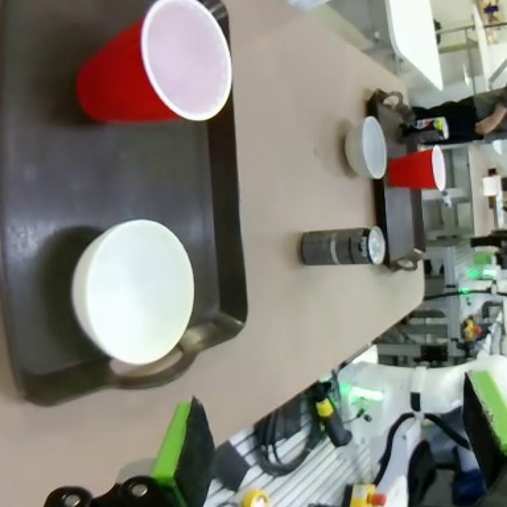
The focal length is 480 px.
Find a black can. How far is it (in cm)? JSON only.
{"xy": [342, 247], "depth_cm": 66.1}
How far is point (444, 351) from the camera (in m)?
2.771
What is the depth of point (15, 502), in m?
0.281
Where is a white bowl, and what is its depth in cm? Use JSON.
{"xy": [135, 289], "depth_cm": 37.4}
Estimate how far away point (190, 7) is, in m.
0.352
